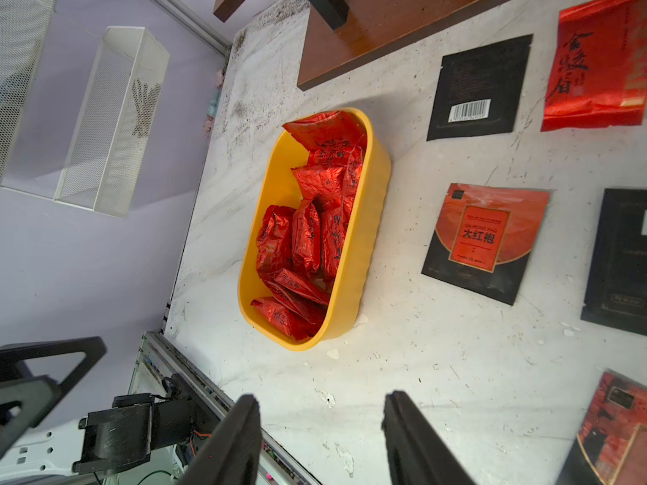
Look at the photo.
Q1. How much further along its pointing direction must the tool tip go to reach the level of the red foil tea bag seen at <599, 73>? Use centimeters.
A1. approx. 17.1 cm

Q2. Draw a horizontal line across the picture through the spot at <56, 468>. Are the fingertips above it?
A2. yes

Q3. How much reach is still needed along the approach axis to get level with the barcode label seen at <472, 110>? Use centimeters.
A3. approx. 23.9 cm

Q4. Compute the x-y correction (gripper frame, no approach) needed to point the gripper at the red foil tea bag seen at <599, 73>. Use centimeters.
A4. right: 19.8 cm; up: 10.0 cm

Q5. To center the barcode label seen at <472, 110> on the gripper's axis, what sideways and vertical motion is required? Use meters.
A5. right: 0.145 m; up: 0.075 m

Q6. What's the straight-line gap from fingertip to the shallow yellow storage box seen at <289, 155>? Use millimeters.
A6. approx. 336 mm

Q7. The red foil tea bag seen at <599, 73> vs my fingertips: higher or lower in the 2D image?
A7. higher

